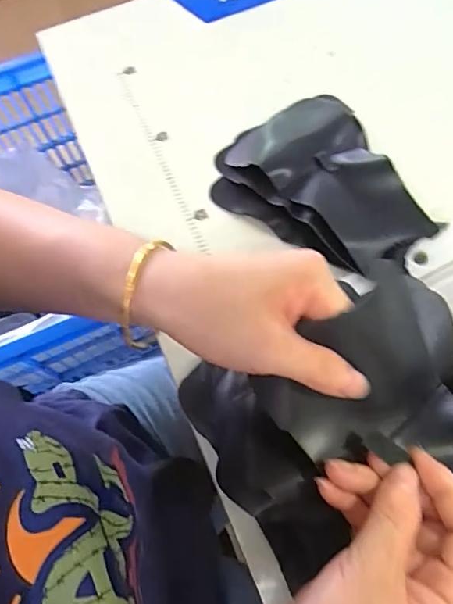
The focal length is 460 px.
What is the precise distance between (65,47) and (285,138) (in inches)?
11.65

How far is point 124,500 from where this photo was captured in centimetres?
26.2

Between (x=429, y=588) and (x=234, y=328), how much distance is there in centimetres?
14.1

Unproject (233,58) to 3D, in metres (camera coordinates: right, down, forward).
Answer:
(0.010, -0.278, 0.533)

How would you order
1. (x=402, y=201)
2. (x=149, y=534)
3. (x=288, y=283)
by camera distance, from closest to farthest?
1. (x=288, y=283)
2. (x=149, y=534)
3. (x=402, y=201)

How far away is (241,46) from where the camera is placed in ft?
1.717

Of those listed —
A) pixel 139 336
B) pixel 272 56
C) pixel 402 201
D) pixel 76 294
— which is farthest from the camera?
pixel 139 336

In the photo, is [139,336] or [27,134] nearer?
[139,336]

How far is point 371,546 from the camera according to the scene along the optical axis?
193 mm

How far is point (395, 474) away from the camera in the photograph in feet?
0.712

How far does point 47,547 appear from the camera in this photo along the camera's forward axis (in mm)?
180

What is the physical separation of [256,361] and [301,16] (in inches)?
18.08

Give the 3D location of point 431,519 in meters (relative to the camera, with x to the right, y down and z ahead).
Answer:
(0.104, 0.110, 0.220)

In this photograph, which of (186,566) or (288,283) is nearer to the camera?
(288,283)

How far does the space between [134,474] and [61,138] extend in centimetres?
72.2

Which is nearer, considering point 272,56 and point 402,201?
point 402,201

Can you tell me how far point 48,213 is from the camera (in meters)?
0.288

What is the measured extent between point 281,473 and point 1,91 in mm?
767

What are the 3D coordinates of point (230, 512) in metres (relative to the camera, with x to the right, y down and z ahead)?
(0.003, 0.145, 0.309)

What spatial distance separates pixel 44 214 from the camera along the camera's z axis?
0.943 feet

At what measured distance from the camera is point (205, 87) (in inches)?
21.99

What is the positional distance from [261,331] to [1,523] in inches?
4.92

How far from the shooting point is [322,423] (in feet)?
0.761
